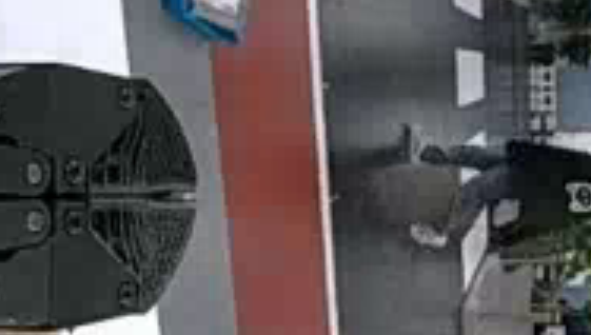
Compute the depth of the point at x=232, y=270 in camera coordinates. (Unit: centimeters) No need to be exact. Don't use digits.
Answer: Two hundred twenty-nine centimetres.
Guess how far the point at x=80, y=39 is from the lens. (Unit: centimeters) No need to be exact. Don't use digits.
Answer: Forty-four centimetres.
How far back from the lens is the point at x=162, y=4? (Unit: centimeters) No need to be exact. Don't use digits.
Answer: One hundred ninety-six centimetres.
Calculate the distance from the point at x=80, y=39 to the point at x=162, y=4. (Unit: centimeters) No need to be exact. Don't use digits.
Answer: One hundred fifty-nine centimetres.
The point at x=358, y=207 and the point at x=289, y=134: which is further from the camera?
Answer: The point at x=358, y=207.
Estimate the distance between the camera and the point at x=355, y=55. (Unit: centimeters) No need to be exact. Don't use digits.
Answer: Three hundred fifty-six centimetres.
Distance, the point at x=355, y=55 to the point at x=289, y=134? (Unit: centimeters) No need to be exact. Don't use digits.
Answer: Ninety-seven centimetres.
